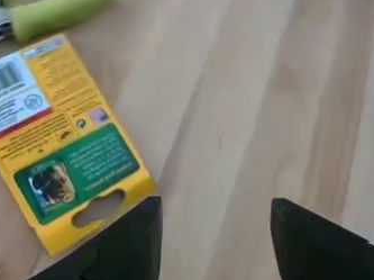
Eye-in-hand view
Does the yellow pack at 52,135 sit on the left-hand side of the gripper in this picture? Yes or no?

Yes

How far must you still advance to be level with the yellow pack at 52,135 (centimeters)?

Roughly 9.6 centimeters ahead of the tips.

